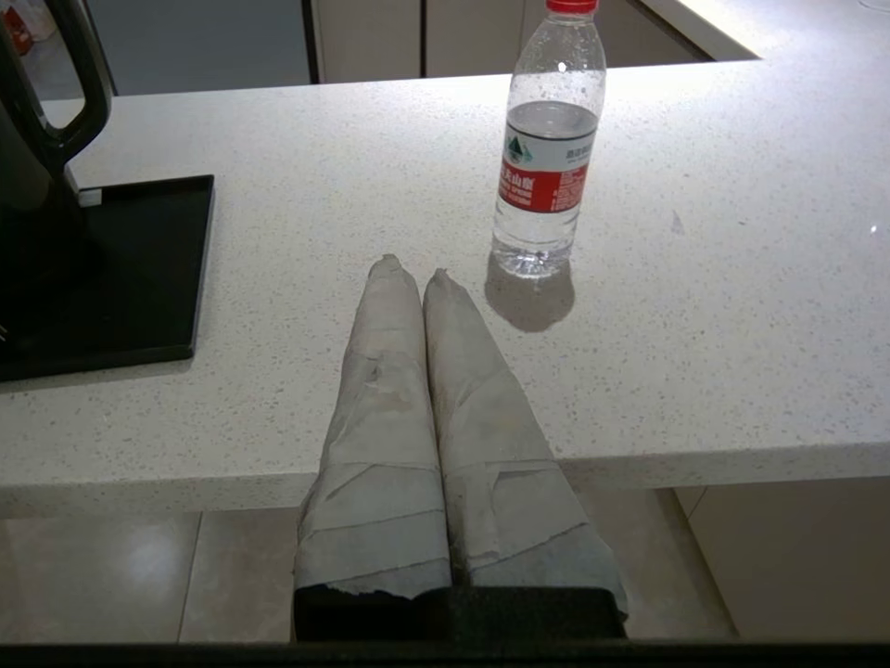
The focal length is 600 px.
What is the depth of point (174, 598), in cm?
106.8
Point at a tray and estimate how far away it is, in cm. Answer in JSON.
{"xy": [117, 321], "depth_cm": 44.8}
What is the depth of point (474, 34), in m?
1.730
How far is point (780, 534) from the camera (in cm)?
88.2
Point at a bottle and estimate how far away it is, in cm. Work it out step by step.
Location: (557, 82)
Edge pixels: (506, 128), (593, 144)
Size in the image = sqrt((593 - 506)**2 + (144 - 128)**2) = 88 px
Real size ~ 5.8 cm
Distance = focal length * real size / size in the image = 600 * 5.8 / 88 = 39.5 cm
